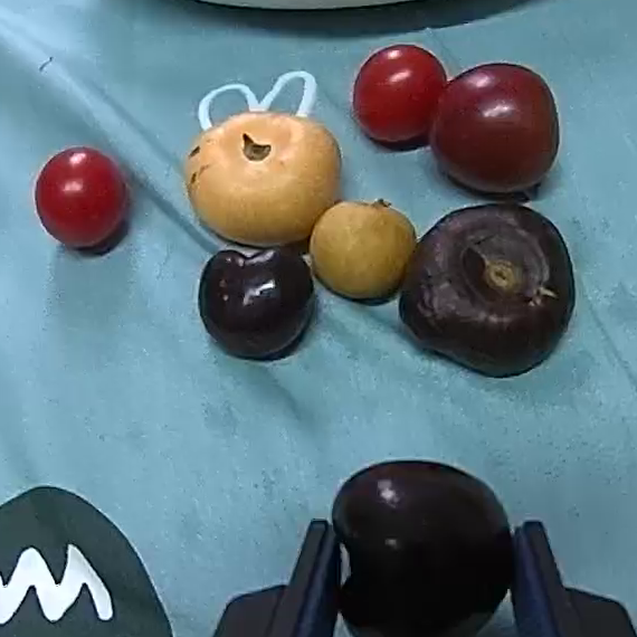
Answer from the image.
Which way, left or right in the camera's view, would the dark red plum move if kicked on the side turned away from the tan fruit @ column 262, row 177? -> left
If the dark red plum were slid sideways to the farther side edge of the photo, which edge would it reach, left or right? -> left
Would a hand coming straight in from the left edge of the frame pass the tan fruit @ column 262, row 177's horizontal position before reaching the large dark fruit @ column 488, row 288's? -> yes
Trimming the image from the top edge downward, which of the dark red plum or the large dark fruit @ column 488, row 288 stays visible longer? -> the large dark fruit
